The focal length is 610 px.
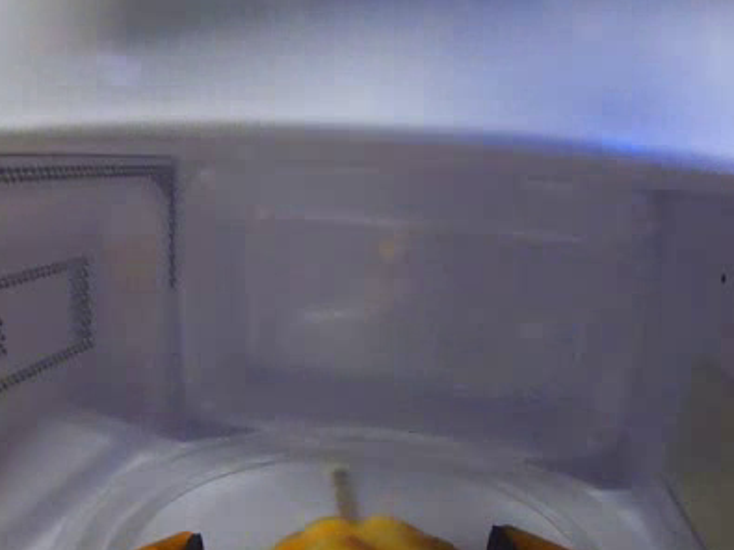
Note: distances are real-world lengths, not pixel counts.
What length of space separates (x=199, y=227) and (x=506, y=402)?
0.594ft

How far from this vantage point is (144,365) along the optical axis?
0.943 ft

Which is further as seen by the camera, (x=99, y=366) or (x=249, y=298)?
(x=249, y=298)

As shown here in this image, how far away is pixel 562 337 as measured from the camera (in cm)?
27.5

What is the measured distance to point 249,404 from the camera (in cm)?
31.0

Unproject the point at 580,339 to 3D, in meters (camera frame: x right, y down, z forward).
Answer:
(0.101, 0.034, 0.273)

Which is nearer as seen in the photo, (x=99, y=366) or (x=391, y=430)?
(x=99, y=366)

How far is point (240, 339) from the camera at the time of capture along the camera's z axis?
306 mm

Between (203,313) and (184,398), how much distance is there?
55 mm

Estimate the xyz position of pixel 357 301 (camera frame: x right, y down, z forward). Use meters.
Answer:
(-0.004, 0.015, 0.291)

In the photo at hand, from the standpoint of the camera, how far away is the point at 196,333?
309 millimetres

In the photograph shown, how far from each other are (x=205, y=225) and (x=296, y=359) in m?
0.09

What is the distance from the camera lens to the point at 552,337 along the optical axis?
27.6 centimetres

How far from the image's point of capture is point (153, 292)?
0.29 m

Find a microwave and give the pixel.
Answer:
(428, 19)

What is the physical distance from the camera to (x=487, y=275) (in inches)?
10.88

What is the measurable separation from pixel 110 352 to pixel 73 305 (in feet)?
0.13
